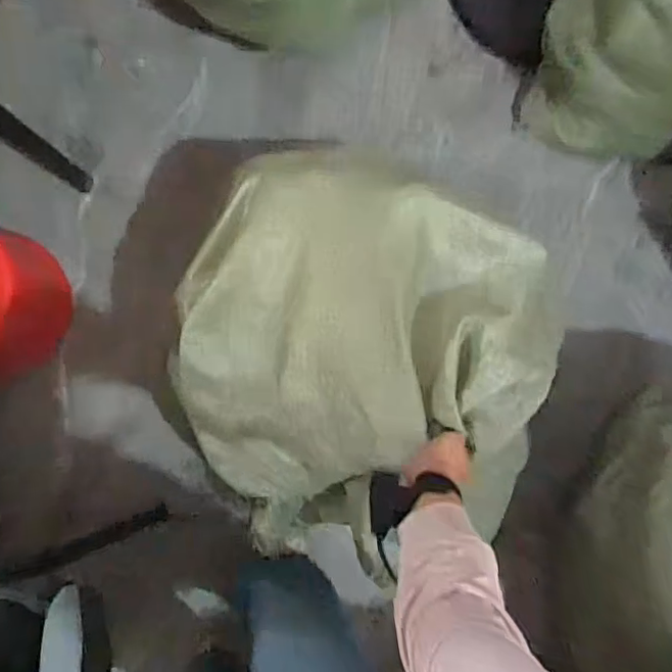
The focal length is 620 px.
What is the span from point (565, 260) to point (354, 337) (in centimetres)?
78.6

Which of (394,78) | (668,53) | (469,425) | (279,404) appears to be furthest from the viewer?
(394,78)

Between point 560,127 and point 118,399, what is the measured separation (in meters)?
1.056

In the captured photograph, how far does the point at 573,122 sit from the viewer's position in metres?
1.288

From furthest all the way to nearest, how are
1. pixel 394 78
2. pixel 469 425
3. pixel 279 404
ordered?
1. pixel 394 78
2. pixel 279 404
3. pixel 469 425

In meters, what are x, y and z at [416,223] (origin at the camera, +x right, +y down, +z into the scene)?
(0.107, -0.151, 0.831)

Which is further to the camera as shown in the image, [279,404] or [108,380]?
[108,380]

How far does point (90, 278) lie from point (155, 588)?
0.611 metres

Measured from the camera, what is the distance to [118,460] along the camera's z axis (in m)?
1.200

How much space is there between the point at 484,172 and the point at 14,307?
3.068 feet

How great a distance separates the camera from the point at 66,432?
46.24 inches

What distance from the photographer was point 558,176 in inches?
52.82

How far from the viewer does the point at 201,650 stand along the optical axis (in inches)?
46.07

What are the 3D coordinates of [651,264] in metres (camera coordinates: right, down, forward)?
(0.679, -0.155, 1.340)

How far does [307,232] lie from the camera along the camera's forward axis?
853 millimetres

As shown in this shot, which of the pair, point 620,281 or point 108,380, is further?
point 620,281

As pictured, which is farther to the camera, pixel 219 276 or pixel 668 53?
pixel 668 53

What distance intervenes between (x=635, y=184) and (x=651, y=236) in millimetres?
118

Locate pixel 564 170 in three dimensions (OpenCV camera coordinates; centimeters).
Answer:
(49.1, -35.7, 133.7)

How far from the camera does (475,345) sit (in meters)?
0.761

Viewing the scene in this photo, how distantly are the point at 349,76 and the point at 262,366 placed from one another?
0.688 metres

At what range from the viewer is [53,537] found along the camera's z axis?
3.735 feet

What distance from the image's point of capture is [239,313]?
0.903m
